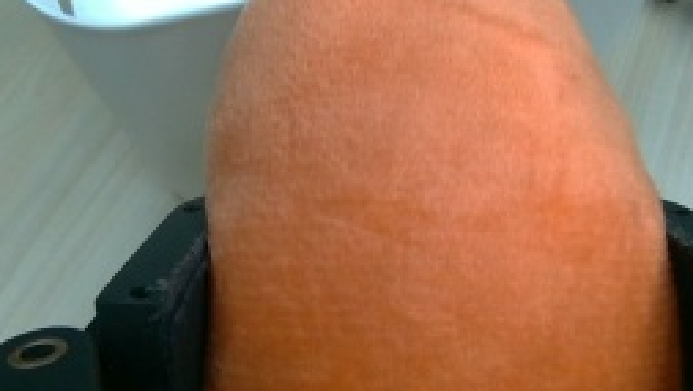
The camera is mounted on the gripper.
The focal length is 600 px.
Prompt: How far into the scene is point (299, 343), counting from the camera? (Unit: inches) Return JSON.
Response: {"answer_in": 2.7}

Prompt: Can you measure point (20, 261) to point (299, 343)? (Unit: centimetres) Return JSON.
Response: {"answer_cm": 26.7}

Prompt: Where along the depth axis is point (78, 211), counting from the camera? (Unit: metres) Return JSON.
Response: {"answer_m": 0.298}

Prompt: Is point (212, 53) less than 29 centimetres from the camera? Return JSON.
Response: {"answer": true}

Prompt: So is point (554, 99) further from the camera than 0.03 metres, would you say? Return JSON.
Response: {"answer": true}

